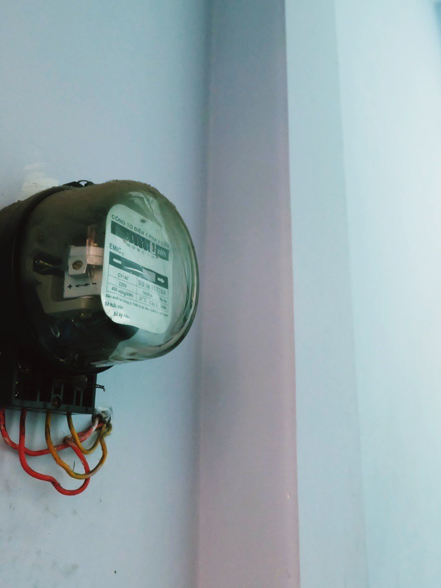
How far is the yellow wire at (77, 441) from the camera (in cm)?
49.1
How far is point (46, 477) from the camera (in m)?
0.459
